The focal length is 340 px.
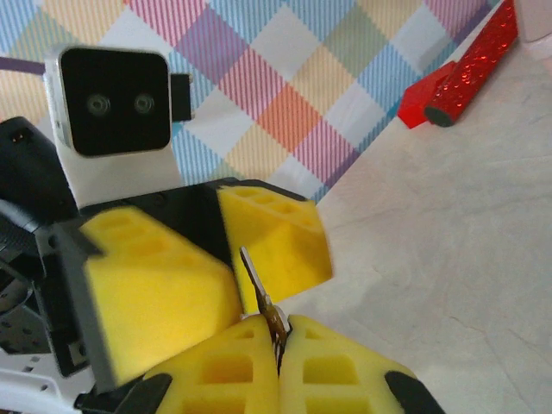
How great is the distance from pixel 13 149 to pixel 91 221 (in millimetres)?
110

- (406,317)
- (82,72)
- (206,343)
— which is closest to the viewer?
(206,343)

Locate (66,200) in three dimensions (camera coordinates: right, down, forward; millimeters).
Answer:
(-116, -4, 190)

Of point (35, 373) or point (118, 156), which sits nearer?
point (118, 156)

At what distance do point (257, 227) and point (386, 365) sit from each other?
0.242 ft

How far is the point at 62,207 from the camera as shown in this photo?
0.189 meters

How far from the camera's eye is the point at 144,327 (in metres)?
0.085

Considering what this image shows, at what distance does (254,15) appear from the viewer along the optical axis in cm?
54.7

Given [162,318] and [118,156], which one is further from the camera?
[118,156]

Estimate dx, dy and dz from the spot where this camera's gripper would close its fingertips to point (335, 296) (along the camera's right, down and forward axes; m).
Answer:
(0.071, 0.064, 0.290)

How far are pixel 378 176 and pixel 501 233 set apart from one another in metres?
0.222

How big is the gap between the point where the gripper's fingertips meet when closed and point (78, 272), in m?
0.058

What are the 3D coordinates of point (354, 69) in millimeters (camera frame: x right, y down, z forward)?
(147, -246, 599)

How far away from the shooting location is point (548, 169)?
272 mm

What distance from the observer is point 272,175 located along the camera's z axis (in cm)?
62.8

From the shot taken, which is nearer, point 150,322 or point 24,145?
point 150,322

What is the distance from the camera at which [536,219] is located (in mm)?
253

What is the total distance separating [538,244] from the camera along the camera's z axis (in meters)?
0.240

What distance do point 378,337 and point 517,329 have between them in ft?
0.363

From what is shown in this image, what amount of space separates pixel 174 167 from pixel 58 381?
276 mm

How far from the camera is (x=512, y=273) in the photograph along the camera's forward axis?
24.1 cm

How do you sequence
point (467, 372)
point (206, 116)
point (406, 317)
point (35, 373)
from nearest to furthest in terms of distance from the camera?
point (467, 372), point (406, 317), point (35, 373), point (206, 116)

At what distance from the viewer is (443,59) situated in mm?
622

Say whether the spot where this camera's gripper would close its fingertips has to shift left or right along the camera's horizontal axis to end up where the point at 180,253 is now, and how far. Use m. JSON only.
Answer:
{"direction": "left", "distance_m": 0.026}

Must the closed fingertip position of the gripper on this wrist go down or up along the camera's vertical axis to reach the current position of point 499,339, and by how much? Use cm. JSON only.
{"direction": "down", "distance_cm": 5.1}

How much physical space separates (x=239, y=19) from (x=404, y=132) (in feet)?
1.043

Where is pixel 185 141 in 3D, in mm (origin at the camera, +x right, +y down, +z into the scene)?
(-150, -114, 584)
